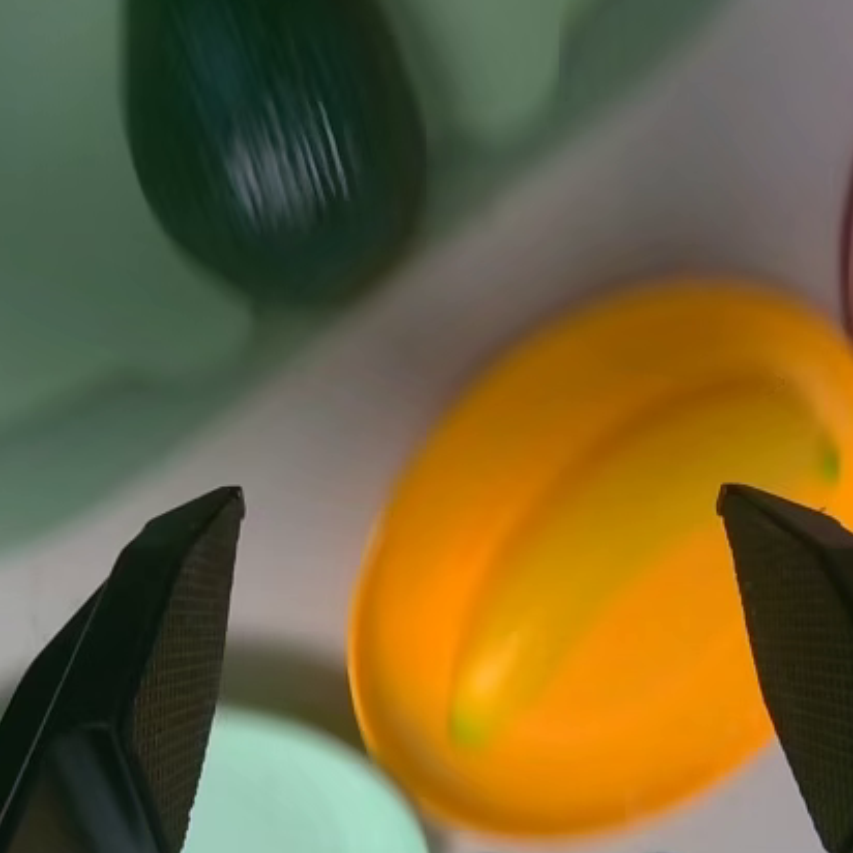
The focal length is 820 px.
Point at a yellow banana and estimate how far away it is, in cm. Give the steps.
Location: (618, 516)
Opposite edges: (458, 661), (803, 403)
Apparent size = sqrt((803 - 458)^2 + (661 - 403)^2) = 431 px
Physical size: about 13.7 cm
Distance = focal length * physical size / apparent size = 820 * 13.7 / 431 = 26.1 cm
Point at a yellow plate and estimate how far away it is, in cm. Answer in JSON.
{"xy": [649, 713], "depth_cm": 29.4}
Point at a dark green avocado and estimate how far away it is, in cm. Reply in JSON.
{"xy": [272, 108], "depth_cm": 15.5}
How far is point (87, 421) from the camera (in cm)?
20.9
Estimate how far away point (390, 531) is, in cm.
23.8
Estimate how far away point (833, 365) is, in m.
0.250
